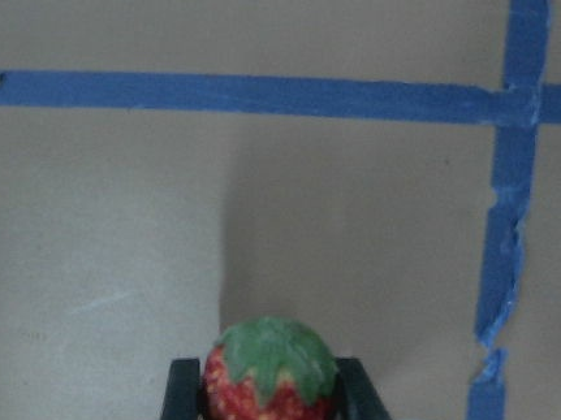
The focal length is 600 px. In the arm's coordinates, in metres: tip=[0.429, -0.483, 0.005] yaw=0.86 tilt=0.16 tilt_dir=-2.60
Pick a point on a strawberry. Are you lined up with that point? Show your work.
Strawberry: at (271, 371)
Where the gripper would land: (265, 396)
Offset right in the image ≈ 0.003 m
Offset up in the image ≈ 0.016 m
Image right, in the arm's axes = (cos(yaw), sin(yaw)) = (cos(0.86), sin(0.86)) = (0.652, 0.758)
Image up, in the arm's axes = (-sin(yaw), cos(yaw)) = (-0.758, 0.652)
Move = offset right × image right + offset up × image up = 0.003 × (0.652, 0.758) + 0.016 × (-0.758, 0.652) = (-0.010, 0.013) m
Goal = tip + move = (0.429, -0.483) + (-0.010, 0.013) = (0.419, -0.470) m
Length of the move = √((-0.010)² + 0.013²) = 0.016 m
Lined up (within 0.02 m)? 0.016 < 0.02, so yes
